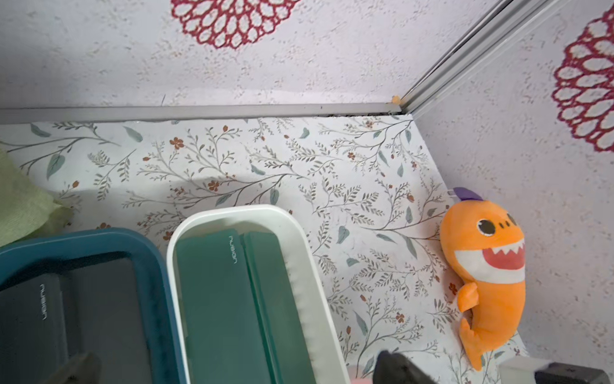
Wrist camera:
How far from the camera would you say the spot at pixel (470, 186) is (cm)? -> 68.2 centimeters
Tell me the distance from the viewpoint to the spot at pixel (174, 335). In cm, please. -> 24.6 centimeters
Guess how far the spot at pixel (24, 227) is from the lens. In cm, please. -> 21.3 centimeters
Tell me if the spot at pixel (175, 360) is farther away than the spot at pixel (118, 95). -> no
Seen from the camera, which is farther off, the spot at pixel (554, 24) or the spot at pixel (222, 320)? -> the spot at pixel (554, 24)
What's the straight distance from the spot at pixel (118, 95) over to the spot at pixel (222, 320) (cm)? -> 30.5 centimeters
